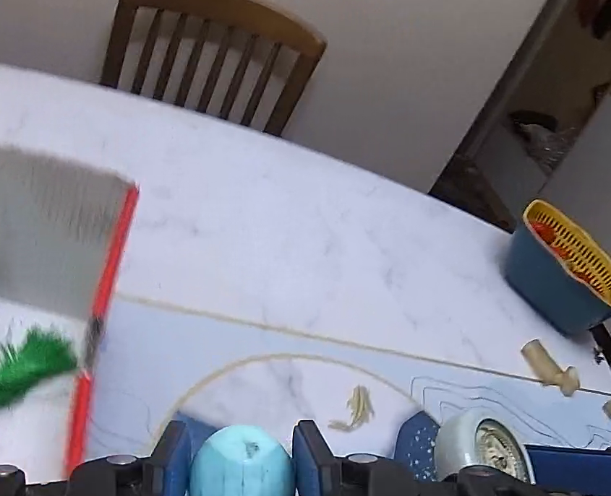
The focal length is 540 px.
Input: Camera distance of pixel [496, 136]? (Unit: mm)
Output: Depth: 3035 mm.
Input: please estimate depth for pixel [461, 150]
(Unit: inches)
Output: The depth is 123.8 in.
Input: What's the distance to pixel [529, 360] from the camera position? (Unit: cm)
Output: The depth is 50.8 cm.
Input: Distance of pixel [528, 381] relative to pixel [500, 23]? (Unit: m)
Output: About 1.060 m.
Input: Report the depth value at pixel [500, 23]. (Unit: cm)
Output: 123.2 cm or so.
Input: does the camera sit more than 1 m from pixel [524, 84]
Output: Yes.
